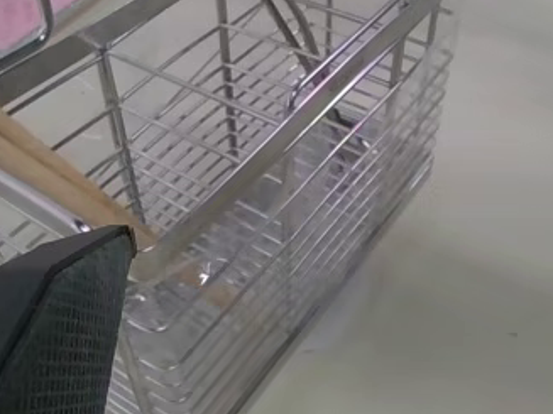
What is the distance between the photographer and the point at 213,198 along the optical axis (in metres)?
0.184

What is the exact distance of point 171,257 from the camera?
7.19 inches

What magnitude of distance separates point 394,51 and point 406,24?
0.050 feet

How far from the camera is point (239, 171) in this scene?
18.9 centimetres

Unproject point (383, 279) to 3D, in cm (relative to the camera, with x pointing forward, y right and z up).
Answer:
(32.7, 5.2, -3.6)

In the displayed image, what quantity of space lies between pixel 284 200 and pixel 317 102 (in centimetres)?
4.4

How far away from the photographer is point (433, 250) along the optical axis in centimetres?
33.9

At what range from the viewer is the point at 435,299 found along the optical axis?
317 millimetres

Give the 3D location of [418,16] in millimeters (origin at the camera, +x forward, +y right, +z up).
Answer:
(245, 53, 71)

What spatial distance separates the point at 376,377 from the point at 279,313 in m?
0.051

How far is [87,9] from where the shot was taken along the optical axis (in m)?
0.494

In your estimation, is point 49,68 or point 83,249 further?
point 49,68

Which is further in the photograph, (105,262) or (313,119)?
(313,119)

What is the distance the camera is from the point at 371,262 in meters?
0.335

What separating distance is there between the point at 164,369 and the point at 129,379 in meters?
0.022

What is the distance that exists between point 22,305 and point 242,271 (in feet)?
0.583

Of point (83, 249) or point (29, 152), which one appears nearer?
point (83, 249)

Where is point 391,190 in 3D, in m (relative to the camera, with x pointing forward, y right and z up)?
(0.324, 0.056, 0.008)

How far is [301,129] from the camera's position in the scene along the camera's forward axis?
208mm

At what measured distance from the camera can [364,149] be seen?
28.4 cm
